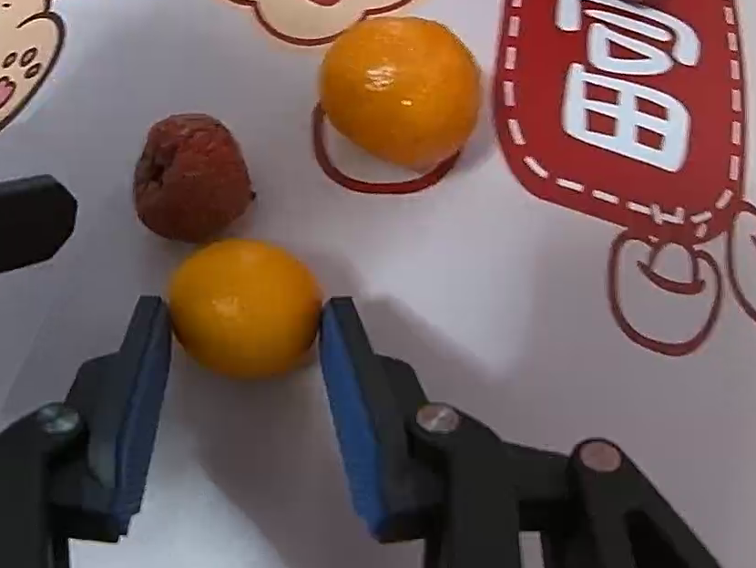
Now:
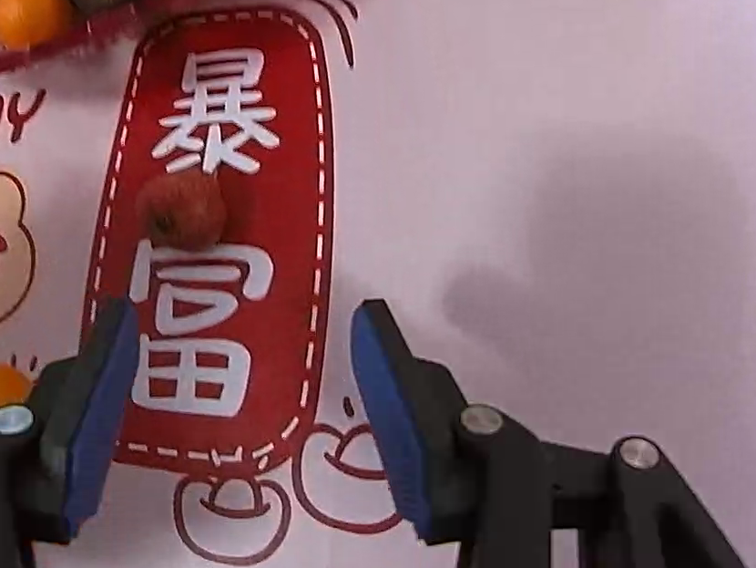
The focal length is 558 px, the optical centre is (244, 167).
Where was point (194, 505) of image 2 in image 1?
[631, 268]
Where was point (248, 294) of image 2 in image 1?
[679, 58]
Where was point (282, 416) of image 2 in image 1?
[717, 185]
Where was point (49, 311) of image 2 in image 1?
[458, 12]
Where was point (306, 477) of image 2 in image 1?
[736, 257]
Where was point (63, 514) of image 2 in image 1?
on the gripper
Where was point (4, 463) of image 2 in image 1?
on the gripper
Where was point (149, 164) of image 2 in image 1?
out of view
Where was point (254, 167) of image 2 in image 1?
out of view
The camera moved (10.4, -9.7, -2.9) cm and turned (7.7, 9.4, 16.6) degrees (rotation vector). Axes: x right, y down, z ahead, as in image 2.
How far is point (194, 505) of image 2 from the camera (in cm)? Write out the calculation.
Match in image 1: (631, 268)
Lens distortion: too large to triangulate
Estimated depth ≈ 16.2 cm
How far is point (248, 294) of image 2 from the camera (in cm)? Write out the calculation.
Match in image 1: (679, 58)
Lens distortion: too large to triangulate
Estimated depth ≈ 19.6 cm
